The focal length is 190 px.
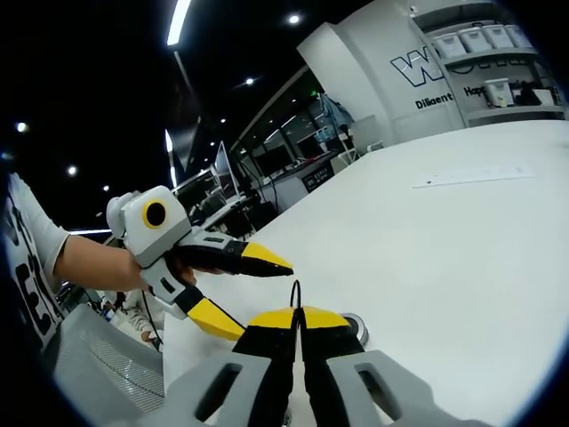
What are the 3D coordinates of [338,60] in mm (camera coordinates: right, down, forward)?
(604, -2095, 1765)

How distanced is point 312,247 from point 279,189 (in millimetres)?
2115

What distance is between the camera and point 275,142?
4.424m

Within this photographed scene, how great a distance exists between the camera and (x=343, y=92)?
2028 millimetres

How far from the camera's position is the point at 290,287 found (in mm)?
262

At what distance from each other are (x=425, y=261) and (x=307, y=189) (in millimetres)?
2035

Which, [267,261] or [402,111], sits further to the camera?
[402,111]

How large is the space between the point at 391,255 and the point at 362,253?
0.152 ft

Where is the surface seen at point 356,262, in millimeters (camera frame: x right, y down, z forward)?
(85, 59, 238)

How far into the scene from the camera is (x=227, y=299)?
0.313 metres

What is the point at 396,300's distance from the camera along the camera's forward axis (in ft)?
0.492

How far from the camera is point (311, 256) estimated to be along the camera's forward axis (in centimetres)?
31.4

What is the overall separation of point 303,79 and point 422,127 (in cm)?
314.8

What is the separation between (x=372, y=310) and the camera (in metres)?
0.157

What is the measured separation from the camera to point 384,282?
0.179 m

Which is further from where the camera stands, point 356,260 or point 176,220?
point 356,260

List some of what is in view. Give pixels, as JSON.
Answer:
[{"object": "thin black rubber ring", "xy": [295, 290]}]

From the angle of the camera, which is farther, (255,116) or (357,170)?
(255,116)
